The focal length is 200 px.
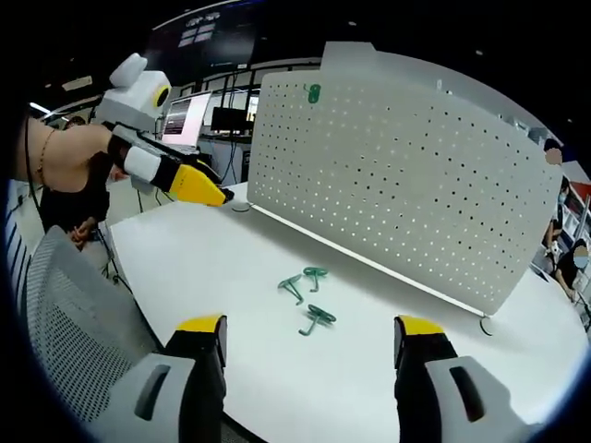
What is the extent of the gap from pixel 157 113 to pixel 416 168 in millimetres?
386

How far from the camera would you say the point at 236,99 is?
12.806 feet

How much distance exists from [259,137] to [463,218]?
486 millimetres

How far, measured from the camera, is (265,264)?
1.130ft

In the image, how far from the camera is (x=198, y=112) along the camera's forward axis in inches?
21.91

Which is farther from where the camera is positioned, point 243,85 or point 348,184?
point 243,85

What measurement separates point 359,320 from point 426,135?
320 millimetres

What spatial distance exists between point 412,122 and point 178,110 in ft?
2.88

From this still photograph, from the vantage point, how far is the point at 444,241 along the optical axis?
29.5 centimetres

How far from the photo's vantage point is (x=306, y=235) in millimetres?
456

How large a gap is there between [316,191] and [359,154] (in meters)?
0.12

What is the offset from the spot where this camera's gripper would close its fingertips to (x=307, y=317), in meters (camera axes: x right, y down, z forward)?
(-0.011, 0.074, 0.131)

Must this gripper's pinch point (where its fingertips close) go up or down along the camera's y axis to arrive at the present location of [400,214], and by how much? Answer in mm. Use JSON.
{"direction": "up", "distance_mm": 78}

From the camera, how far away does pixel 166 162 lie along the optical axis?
12.7cm

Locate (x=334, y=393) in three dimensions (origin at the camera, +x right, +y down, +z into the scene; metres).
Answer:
(0.032, 0.189, 0.159)

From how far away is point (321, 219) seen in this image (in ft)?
1.41

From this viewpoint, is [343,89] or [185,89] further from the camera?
[185,89]

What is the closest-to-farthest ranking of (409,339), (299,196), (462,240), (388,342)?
(409,339)
(388,342)
(462,240)
(299,196)

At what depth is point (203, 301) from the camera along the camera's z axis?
24.1cm

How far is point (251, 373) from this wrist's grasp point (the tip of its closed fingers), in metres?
0.14

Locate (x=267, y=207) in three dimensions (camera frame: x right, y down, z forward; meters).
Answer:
(-0.104, -0.051, 0.508)

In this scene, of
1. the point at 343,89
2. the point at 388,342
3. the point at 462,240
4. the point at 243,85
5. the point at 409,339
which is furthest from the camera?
the point at 243,85

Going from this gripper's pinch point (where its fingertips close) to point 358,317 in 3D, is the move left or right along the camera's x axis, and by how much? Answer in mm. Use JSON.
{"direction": "right", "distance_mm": 68}

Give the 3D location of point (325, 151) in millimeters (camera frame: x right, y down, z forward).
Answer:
(38, -150, 371)

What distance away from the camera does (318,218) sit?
1.419 feet

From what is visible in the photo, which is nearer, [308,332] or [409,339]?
[409,339]

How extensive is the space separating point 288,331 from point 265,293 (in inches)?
2.99
